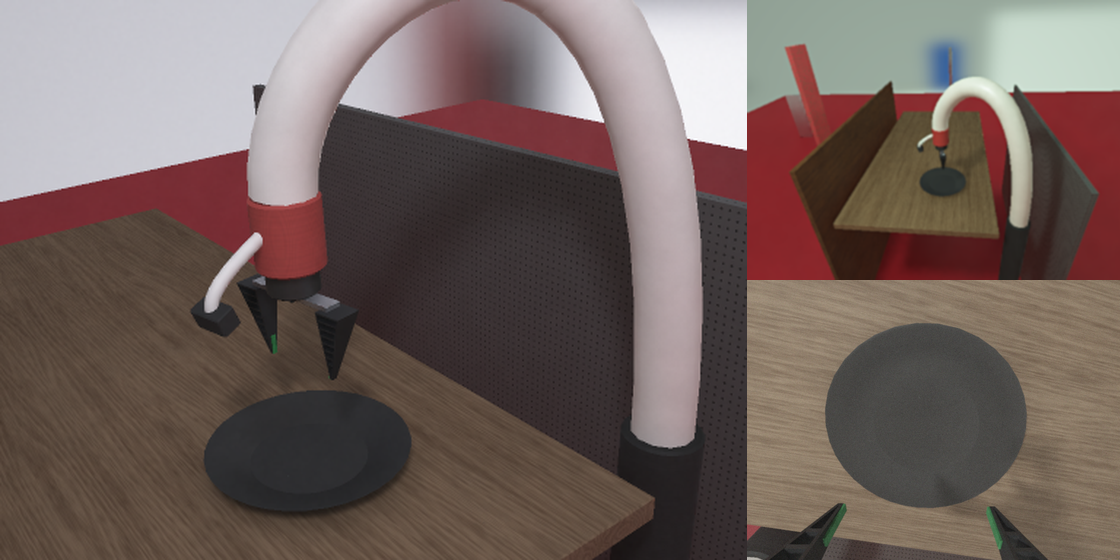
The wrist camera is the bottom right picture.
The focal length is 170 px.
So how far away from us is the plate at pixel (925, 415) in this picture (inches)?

approximately 8.3 in

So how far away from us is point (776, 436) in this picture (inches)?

approximately 8.9 in

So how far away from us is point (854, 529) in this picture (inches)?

approximately 11.5 in

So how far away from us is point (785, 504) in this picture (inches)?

approximately 10.6 in

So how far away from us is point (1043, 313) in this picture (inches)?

approximately 6.9 in

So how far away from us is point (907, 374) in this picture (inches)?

approximately 7.6 in

